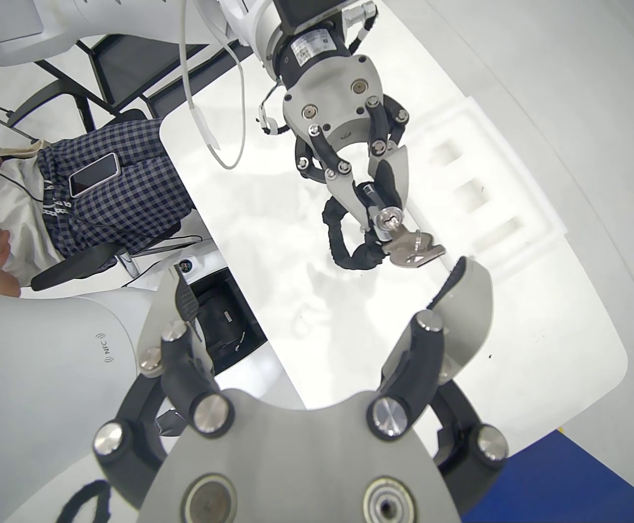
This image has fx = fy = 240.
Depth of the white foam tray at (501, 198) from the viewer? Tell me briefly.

The white foam tray at (501, 198) appears at a camera distance of 41.4 centimeters.

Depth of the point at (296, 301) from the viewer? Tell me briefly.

The point at (296, 301) appears at a camera distance of 48.6 centimeters.

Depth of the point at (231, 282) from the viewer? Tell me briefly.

The point at (231, 282) appears at a camera distance of 81.1 centimeters.

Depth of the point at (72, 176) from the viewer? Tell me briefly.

The point at (72, 176) appears at a camera distance of 61.4 centimeters.

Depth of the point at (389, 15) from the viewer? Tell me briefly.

The point at (389, 15) appears at a camera distance of 48.4 centimeters.

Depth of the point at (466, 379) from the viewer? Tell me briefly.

The point at (466, 379) appears at a camera distance of 42.9 centimeters.

